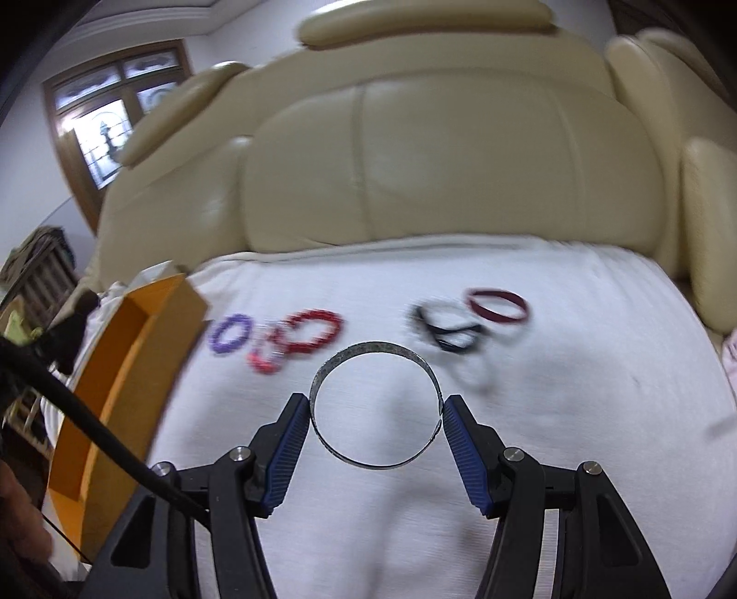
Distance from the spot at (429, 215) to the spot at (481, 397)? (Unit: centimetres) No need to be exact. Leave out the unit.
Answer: 22
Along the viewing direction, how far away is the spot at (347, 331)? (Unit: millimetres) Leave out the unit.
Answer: 250
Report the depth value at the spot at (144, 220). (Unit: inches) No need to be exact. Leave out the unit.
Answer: 19
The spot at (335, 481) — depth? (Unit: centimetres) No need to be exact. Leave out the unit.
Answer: 16
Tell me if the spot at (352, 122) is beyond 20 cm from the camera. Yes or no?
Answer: Yes.
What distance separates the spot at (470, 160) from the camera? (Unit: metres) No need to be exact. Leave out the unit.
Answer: 0.28
